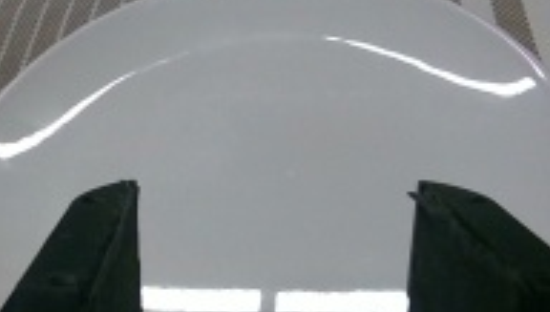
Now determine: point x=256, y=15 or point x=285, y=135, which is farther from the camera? point x=256, y=15
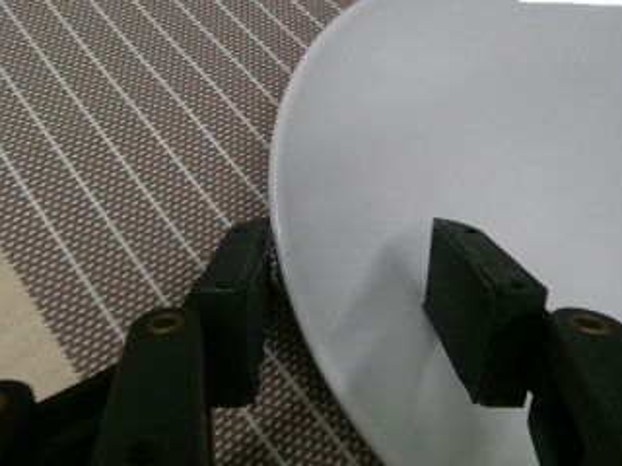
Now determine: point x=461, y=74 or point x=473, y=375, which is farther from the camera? point x=461, y=74
